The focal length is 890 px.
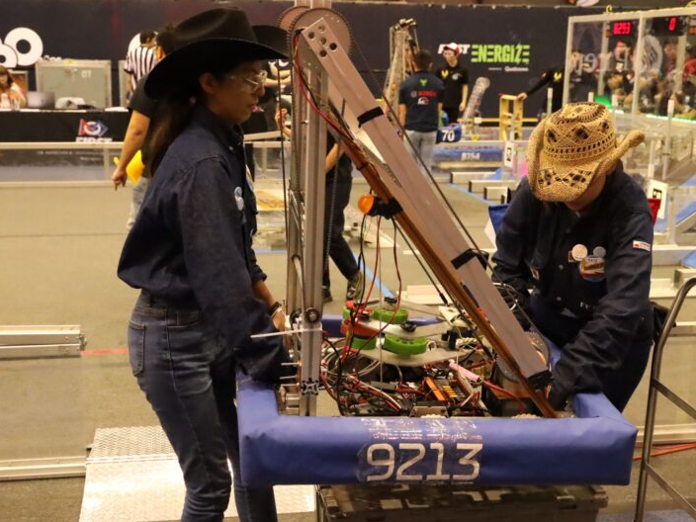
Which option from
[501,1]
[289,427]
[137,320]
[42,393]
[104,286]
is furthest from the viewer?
[501,1]

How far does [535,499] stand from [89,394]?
10.1ft

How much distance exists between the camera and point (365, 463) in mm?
1955

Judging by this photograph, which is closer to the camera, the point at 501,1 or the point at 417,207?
the point at 417,207

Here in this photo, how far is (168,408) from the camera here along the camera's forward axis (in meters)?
2.40

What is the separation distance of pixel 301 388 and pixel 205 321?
384 millimetres

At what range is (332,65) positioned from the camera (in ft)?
6.36

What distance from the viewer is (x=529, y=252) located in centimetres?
283

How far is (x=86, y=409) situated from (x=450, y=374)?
2520 mm

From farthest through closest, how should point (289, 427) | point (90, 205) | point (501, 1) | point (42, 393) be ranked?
point (501, 1) > point (90, 205) > point (42, 393) > point (289, 427)

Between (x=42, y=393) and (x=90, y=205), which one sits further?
(x=90, y=205)

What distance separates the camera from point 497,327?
6.95 ft

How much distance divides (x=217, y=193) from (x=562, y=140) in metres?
0.97

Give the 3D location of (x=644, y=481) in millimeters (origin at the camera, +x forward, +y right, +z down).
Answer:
(2931, 962, 719)

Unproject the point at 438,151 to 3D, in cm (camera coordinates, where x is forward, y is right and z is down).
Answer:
(1275, 128, -155)

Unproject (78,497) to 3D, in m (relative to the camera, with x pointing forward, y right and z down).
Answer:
(3.66, -1.12, 0.98)

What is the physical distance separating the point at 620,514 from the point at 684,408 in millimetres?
1037

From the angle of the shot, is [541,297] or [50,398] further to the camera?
[50,398]

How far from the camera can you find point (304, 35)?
1.92 m

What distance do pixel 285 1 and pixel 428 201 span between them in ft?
54.1

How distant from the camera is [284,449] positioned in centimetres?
193

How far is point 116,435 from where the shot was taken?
4.15 m

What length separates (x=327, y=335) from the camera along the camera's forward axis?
274cm
